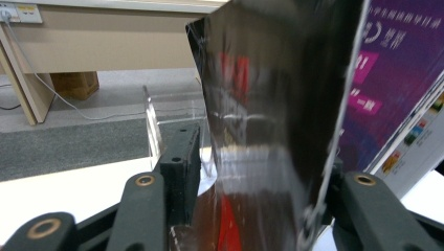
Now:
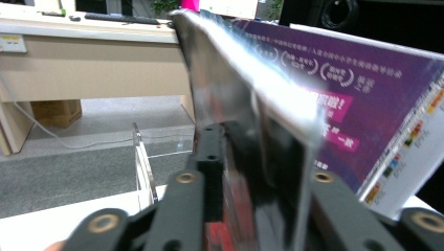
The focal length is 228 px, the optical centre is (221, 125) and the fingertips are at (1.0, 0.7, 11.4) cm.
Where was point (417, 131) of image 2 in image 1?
out of view
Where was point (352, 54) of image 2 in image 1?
[383, 4]
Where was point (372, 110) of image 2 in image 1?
[399, 67]
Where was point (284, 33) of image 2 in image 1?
out of view
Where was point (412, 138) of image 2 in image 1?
[442, 103]
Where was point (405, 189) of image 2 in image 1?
[428, 159]
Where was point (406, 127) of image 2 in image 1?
[439, 85]
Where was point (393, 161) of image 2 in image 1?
[417, 128]
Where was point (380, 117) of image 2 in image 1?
[408, 75]
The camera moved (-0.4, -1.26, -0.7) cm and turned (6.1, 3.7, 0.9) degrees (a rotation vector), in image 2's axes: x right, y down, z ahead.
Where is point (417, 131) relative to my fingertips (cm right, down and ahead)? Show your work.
Match in image 1: out of view, so can't triangulate
Depth by eye: about 20.2 cm
Right of the camera: about 17.6 cm
Down from the camera: about 0.5 cm
From the fingertips = (right, down, depth) - fingertips = (17.6, 0.5, 20.2) - (1.0, 0.7, 11.4) = (16.6, -0.2, 8.8) cm
Is that point where the fingertips would close? no
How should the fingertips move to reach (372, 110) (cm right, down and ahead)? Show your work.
Match in image 1: (399, 67)
Lens distortion: small
With the camera's turn undone = (399, 67) rotated by (-6.1, -3.7, -0.9) degrees = (372, 92)
Shift in y = 92 - 110 = -18 px
Pixels from centre = 92 - 125 = -33 px
Depth = (focal length * move down - pixels from centre * move ahead) / shift = (228 * (-1.26) - (-33) * (-0.7)) / (-18) = (-287.28 - 23.1) / (-18) = -310.38 / (-18) = 17.2 cm
Right of the camera = (x - centre x) * depth / focal length = (372 - 221) * 17.2 / 228 = 11.4 cm
Down from the camera = (y - centre y) * depth / focal length = (110 - 125) * 17.2 / 228 = -1.1 cm
From the fingertips = (right, down, depth) - fingertips = (11.4, -1.1, 17.2) - (1.0, 0.7, 11.4) = (10.4, -1.8, 5.8) cm
Is that point where the fingertips would close? no
